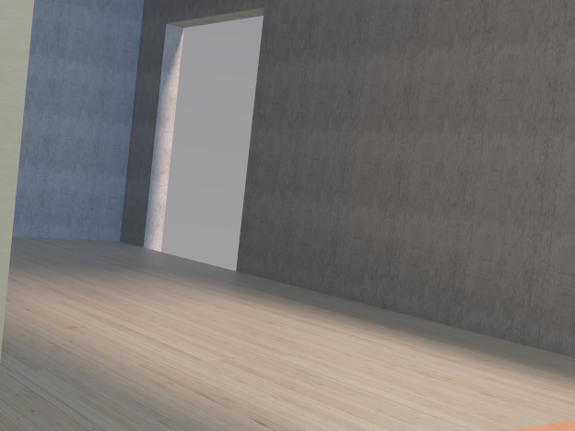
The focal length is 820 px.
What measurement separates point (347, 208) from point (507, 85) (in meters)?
1.38

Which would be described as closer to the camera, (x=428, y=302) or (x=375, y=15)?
(x=428, y=302)

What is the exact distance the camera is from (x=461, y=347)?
4.13 m

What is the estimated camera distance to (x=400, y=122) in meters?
5.19

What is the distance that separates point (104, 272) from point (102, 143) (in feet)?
8.11

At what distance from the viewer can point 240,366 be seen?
3.14m

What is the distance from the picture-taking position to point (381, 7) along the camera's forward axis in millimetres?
5373

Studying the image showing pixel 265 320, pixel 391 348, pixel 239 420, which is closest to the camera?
pixel 239 420

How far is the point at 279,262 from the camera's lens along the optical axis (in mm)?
5994

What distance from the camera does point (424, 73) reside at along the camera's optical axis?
5065 mm

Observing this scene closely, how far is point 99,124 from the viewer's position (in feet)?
24.8

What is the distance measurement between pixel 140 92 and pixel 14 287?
3.68 metres

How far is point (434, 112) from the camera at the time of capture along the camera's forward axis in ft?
16.4

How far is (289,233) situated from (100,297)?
1.90 m

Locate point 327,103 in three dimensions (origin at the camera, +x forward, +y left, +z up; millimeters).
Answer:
(5707, -276, 777)

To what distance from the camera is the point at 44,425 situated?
2162 mm

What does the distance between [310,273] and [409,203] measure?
99 cm

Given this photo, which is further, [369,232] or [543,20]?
[369,232]

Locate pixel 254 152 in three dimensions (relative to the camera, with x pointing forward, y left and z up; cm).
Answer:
(629, 25, 49)

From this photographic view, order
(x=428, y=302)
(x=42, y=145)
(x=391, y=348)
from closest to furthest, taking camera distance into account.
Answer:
1. (x=391, y=348)
2. (x=428, y=302)
3. (x=42, y=145)

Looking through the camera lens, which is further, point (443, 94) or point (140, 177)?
point (140, 177)

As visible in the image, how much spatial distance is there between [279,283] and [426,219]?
1.38 meters

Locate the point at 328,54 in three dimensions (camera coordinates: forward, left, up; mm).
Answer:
(5729, -283, 1120)
